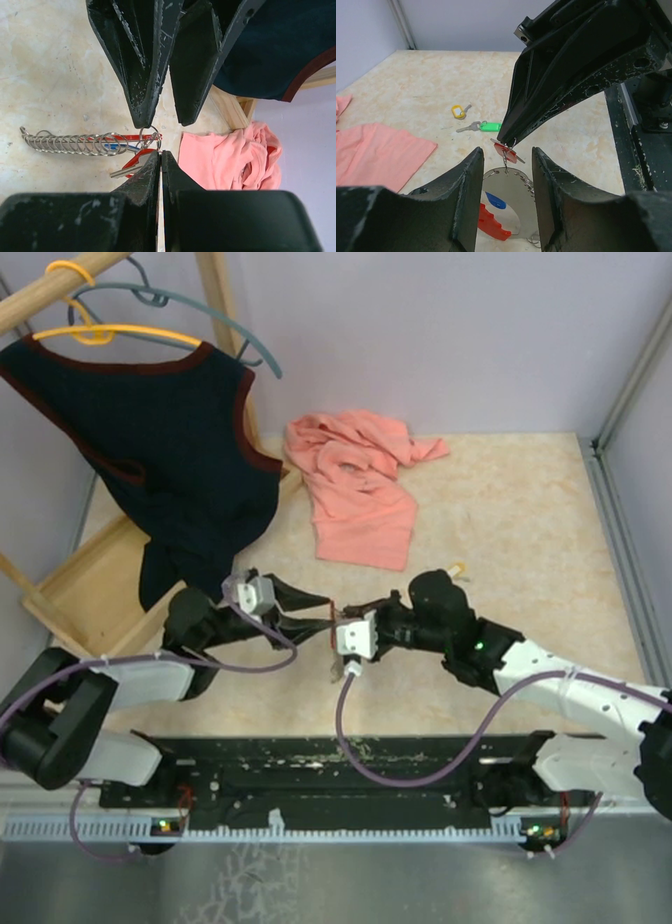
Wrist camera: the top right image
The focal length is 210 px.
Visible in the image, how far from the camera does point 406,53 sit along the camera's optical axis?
72.6 centimetres

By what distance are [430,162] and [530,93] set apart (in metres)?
0.28

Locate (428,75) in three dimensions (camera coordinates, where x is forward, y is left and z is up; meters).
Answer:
(0.602, 0.232, 0.150)

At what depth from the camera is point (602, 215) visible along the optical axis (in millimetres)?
45

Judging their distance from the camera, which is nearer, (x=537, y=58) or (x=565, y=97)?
(x=565, y=97)

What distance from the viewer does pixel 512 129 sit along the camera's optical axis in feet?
0.53

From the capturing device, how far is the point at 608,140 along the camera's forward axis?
37.5 cm

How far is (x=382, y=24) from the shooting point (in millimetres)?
686

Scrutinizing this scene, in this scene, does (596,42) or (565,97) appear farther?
(565,97)

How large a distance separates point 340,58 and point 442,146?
1.454ft

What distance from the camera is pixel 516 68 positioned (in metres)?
0.18

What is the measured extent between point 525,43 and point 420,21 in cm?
72.1

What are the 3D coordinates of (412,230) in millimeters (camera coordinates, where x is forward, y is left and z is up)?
(50, 23, -26)

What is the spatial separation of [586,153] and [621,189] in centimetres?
7.9

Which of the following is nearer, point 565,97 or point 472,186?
point 472,186

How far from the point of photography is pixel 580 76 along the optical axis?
13.8cm

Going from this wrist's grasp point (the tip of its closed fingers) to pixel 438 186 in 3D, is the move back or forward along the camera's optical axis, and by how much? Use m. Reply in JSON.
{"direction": "back", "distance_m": 0.070}

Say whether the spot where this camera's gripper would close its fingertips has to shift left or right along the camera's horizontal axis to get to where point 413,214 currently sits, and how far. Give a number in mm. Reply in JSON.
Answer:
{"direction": "left", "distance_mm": 24}

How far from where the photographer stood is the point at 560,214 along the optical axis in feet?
0.23

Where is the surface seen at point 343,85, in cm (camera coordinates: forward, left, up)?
(57.9, 46.8, 11.6)

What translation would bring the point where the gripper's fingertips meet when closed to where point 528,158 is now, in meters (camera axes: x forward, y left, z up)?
(0.211, -0.038, -0.037)

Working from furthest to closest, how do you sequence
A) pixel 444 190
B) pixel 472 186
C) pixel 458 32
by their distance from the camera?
1. pixel 458 32
2. pixel 472 186
3. pixel 444 190

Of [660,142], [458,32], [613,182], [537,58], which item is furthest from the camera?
[458,32]

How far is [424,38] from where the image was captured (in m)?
0.79

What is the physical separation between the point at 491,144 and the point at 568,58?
280 mm

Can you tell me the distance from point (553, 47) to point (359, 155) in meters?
0.40

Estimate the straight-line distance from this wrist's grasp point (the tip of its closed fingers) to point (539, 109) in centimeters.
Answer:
3.9
